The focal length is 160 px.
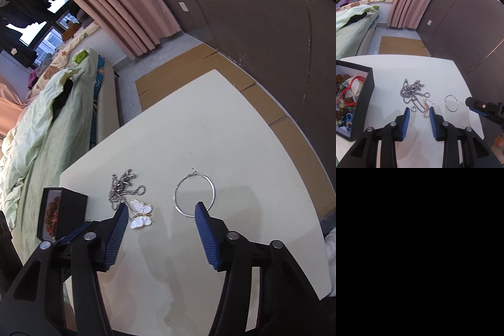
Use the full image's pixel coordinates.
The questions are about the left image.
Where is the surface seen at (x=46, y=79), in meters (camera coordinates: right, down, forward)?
(-1.349, -0.985, 1.173)

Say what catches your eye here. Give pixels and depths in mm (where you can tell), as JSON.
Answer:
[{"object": "butterfly pendant", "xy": [142, 214], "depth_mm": 207}, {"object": "chain", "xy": [121, 189]}, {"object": "silver hoop", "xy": [194, 194]}, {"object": "tabletop", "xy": [251, 155], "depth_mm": 166}]

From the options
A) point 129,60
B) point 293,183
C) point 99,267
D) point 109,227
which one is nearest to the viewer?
point 99,267

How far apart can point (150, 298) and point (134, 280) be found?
3.5 cm

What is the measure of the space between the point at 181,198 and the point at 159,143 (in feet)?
0.299

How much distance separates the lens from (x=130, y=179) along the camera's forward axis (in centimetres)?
24.2

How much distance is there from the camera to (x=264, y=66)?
52.2 centimetres

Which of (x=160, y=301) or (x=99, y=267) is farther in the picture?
(x=160, y=301)

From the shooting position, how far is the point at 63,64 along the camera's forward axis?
112.8 centimetres

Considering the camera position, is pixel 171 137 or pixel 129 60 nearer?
pixel 171 137

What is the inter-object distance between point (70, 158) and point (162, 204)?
39.8 cm

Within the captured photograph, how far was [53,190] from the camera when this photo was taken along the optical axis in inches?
10.78

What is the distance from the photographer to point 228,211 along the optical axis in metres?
0.160

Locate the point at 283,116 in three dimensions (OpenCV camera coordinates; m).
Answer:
(0.539, -0.235, 0.561)

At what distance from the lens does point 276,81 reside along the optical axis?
512 mm

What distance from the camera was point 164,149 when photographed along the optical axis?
0.230m

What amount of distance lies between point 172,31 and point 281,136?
1.413m

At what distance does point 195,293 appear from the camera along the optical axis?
13.8 centimetres
